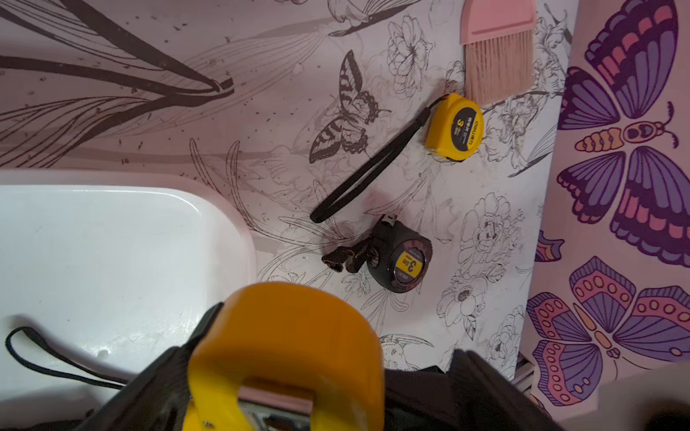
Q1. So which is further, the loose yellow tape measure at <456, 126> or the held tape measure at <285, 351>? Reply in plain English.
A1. The loose yellow tape measure, it's more distant.

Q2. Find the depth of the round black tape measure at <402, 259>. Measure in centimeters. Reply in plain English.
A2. 26.7 cm from the camera.

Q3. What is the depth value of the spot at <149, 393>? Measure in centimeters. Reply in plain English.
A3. It's about 7.2 cm away.

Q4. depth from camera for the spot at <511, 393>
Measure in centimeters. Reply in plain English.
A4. 8.0 cm from the camera.

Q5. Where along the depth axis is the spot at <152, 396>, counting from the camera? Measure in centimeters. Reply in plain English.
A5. Its depth is about 7.2 cm.

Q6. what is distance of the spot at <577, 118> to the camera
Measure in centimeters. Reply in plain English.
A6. Somewhere near 44.6 cm.

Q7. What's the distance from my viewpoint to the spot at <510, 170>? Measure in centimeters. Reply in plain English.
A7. Maybe 38.9 cm.

